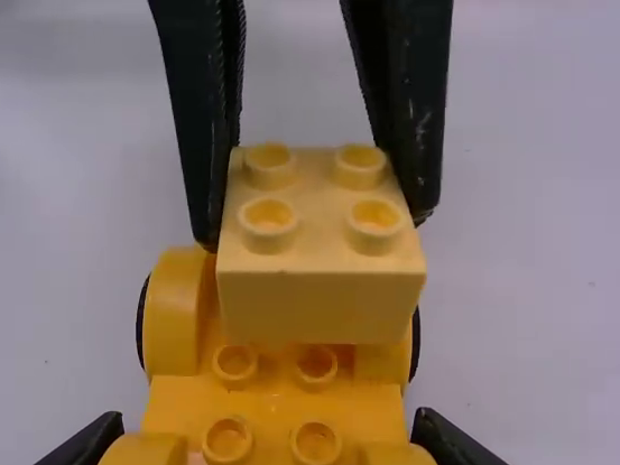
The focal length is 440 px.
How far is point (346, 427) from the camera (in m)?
0.081
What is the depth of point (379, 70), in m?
0.086
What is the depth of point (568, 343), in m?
0.117
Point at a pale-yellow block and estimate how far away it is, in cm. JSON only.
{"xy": [322, 260], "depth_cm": 7.0}
